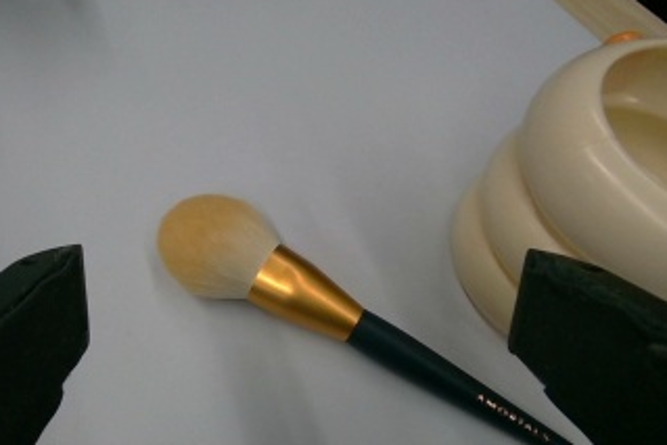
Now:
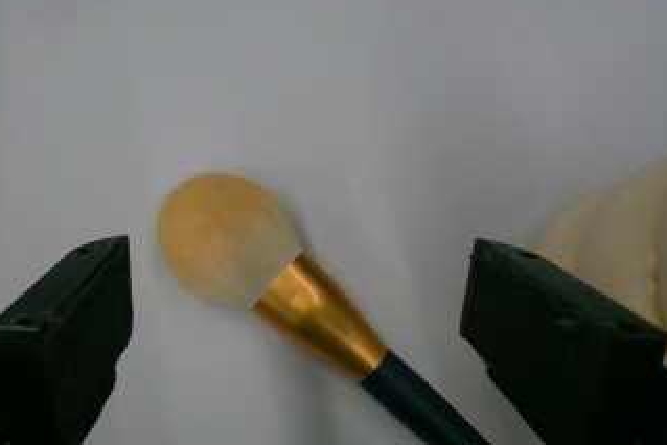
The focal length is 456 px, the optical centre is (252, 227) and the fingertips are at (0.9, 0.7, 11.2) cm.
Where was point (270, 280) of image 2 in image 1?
[257, 269]
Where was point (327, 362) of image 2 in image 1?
[315, 327]
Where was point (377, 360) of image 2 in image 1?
[356, 318]
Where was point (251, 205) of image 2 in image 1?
[233, 216]
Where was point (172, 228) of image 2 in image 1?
[170, 240]
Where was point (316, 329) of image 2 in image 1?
[302, 301]
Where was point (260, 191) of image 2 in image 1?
[239, 204]
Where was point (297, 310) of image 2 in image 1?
[284, 288]
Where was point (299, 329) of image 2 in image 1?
[287, 304]
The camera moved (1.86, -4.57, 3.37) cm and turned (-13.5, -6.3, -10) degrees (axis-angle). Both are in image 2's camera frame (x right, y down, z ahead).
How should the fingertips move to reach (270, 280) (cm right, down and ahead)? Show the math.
Same point in image 1: (257, 269)
Lens distortion: small
With the camera's turn undone = (257, 269) rotated by (13.5, 6.3, 10) degrees = (310, 166)
Disparity in y = 166 - 280 = -114 px
Pixels from centre = 166 - 227 = -61 px
Depth = (focal length × move down - pixels from centre × move ahead) / disparity = (456 × (-4.57) - (-61) × 3.37) / (-114) = (-2083.92 - (-205.57)) / (-114) = -1878.35 / (-114) = 16.5 cm
Right of the camera = (x - centre x) × depth / focal length = (270 - 252) × 16.5 / 456 = 0.7 cm
Down from the camera = (y - centre y) × depth / focal length = (280 - 227) × 16.5 / 456 = 1.9 cm
Offset = (right, down, depth) - fingertips = (0.7, 1.9, 16.5) - (0.9, 0.7, 11.2) = (-0.2, 1.2, 5.3) cm
Is that point where the fingertips would close? no
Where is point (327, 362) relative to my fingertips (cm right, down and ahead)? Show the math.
Same point in image 1: (315, 327)
Lens distortion: small
With the camera's turn undone = (315, 327) rotated by (13.5, 6.3, 10) degrees = (356, 233)
Disparity in y = 233 - 362 = -129 px
Pixels from centre = 233 - 227 = 6 px
Depth = (focal length × move down - pixels from centre × move ahead) / disparity = (456 × (-4.57) - 6 × 3.37) / (-129) = (-2083.92 - 20.22) / (-129) = -2104.14 / (-129) = 16.3 cm
Right of the camera = (x - centre x) × depth / focal length = (327 - 252) × 16.3 / 456 = 2.7 cm
Down from the camera = (y - centre y) × depth / focal length = (362 - 227) × 16.3 / 456 = 4.8 cm
Offset = (right, down, depth) - fingertips = (2.7, 4.8, 16.3) - (0.9, 0.7, 11.2) = (1.8, 4.1, 5.1) cm
Is that point where the fingertips would close? no
